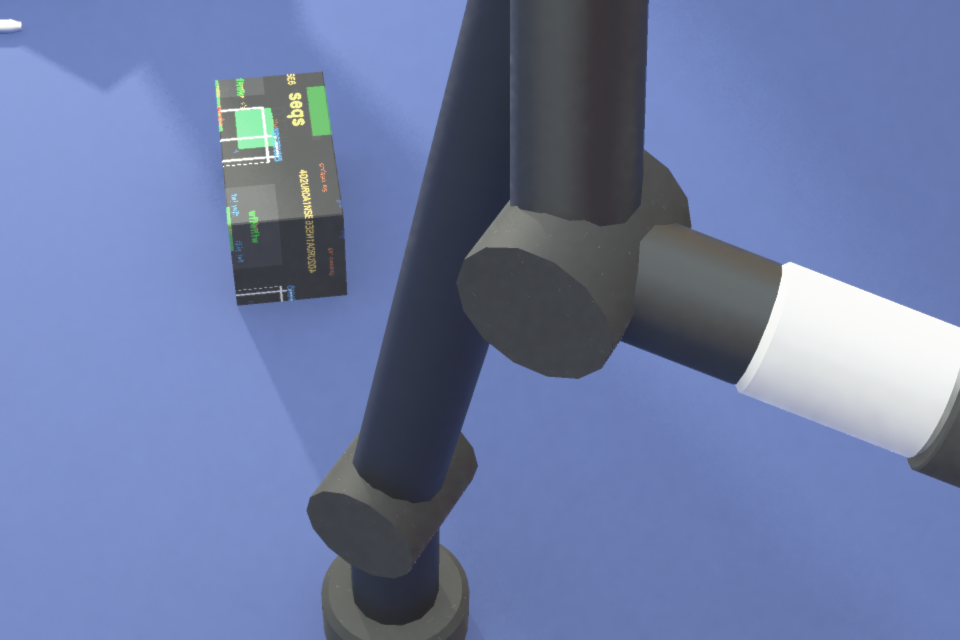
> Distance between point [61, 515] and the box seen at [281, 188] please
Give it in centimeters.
about 24.0 cm
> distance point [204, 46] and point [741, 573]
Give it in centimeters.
about 56.9 cm
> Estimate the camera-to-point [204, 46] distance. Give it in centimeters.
about 135.6 cm
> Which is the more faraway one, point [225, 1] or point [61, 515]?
point [225, 1]
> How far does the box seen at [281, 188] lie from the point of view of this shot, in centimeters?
about 115.6 cm
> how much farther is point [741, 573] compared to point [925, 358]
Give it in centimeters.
about 41.4 cm
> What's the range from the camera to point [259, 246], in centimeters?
about 115.2 cm
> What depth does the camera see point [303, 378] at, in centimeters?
about 115.3 cm
